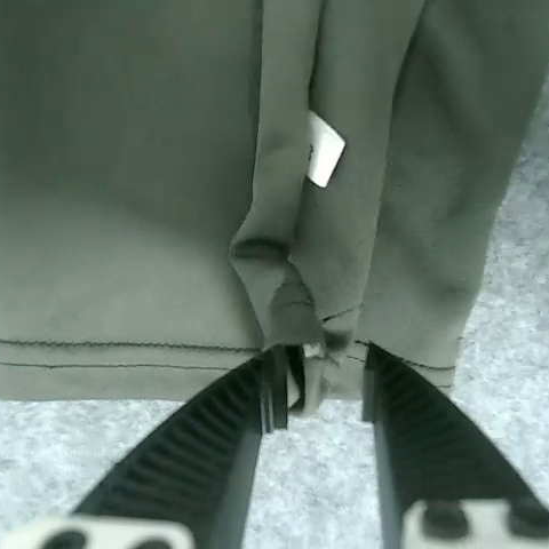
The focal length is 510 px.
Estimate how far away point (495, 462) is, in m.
0.091
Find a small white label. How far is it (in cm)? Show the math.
Position in the image: (321, 150)
Edge pixels: (325, 187), (327, 124)
Size in the image = √((327 − 325)² + (187 − 124)²) = 63 px
Real size ≈ 1.7 cm
Distance = focal length × real size / size in the image = 510 × 1.7 / 63 = 13.8 cm
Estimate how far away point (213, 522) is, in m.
0.080
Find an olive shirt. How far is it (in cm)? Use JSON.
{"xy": [126, 206], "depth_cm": 14.6}
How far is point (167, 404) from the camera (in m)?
0.188
